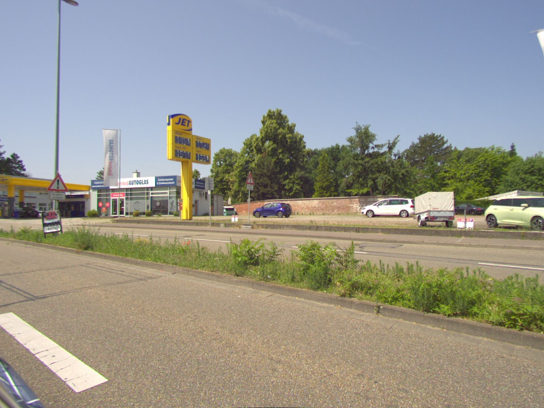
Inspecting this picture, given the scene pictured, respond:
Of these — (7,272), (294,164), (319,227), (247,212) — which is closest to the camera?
(7,272)

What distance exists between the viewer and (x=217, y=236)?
1744 cm

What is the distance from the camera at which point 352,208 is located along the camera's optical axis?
41.8 metres

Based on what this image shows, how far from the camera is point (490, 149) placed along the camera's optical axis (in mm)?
73317

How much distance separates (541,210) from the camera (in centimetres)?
1374

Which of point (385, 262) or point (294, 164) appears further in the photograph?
point (294, 164)

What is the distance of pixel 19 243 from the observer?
579 inches

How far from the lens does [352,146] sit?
133ft

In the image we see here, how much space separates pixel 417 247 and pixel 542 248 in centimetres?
370

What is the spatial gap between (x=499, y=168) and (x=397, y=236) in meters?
68.3

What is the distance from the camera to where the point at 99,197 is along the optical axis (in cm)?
4439

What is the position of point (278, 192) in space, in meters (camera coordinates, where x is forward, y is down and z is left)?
(62.04, -2.08, -1.26)

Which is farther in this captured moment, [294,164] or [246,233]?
[294,164]

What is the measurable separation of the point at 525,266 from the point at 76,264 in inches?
445

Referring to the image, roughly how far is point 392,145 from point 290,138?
22.4 m

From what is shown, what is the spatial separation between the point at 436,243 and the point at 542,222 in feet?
16.7

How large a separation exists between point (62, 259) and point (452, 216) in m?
15.8

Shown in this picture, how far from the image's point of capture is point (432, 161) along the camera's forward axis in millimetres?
68984

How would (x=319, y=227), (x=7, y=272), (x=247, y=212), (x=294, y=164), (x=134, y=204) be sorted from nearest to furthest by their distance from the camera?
(x=7, y=272) < (x=319, y=227) < (x=134, y=204) < (x=247, y=212) < (x=294, y=164)

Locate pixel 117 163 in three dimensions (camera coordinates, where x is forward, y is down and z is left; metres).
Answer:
(30.37, -3.49, 13.75)

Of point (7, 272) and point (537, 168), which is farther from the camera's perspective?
point (537, 168)

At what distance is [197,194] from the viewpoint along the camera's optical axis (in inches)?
1739

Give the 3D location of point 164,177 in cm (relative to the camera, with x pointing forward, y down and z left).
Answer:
(3984, -296, 1264)
